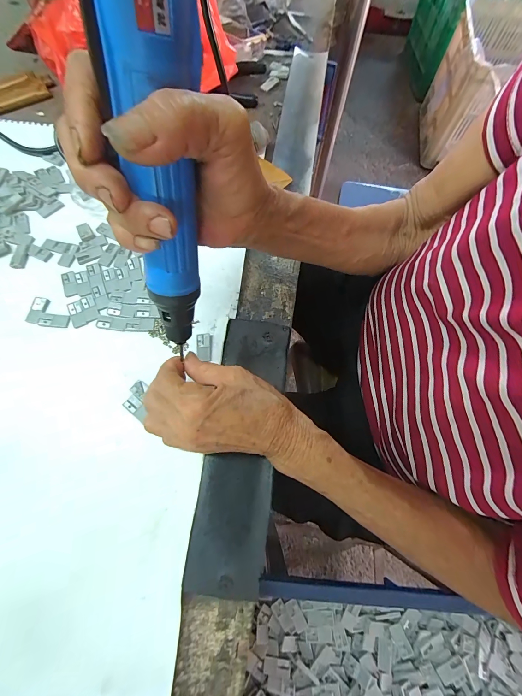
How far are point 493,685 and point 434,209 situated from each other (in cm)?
46.4

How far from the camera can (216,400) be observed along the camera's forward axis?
0.18 meters

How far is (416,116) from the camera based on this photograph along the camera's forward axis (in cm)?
143.1

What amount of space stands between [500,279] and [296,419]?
15.5 cm

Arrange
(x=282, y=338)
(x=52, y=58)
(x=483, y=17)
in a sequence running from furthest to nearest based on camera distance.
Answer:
(x=483, y=17)
(x=52, y=58)
(x=282, y=338)

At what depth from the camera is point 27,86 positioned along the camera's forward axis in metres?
0.42

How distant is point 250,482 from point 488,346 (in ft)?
0.62

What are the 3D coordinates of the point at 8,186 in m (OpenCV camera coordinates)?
(-0.304, -0.195, 0.345)

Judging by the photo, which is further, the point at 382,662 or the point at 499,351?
the point at 382,662

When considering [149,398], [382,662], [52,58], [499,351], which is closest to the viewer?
[499,351]

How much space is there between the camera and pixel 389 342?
26.6cm

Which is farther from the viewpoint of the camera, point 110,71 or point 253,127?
point 253,127

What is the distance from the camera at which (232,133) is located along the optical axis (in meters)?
0.13

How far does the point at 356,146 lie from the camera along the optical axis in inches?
53.66

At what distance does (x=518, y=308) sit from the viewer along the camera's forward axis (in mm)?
164

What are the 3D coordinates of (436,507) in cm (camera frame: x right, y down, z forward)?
(12.2, 11.1, 19.9)

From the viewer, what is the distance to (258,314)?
289 mm

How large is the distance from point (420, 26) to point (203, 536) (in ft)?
7.30

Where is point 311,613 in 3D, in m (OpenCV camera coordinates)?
(0.055, 0.287, 0.309)

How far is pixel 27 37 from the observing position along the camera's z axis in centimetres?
46.1

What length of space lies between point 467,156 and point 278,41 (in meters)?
0.45

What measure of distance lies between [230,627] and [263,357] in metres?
0.20

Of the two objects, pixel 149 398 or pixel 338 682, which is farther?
pixel 338 682
